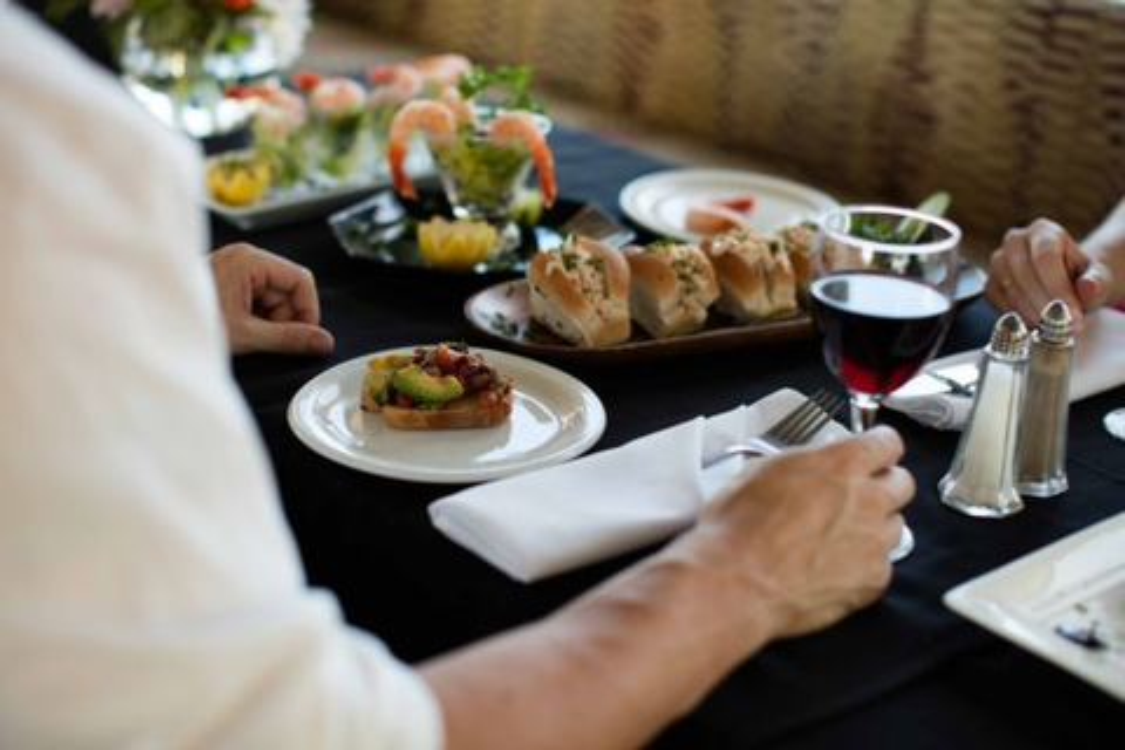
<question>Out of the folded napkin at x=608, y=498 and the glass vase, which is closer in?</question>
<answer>The folded napkin</answer>
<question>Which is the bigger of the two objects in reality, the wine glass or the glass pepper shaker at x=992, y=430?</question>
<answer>The wine glass</answer>
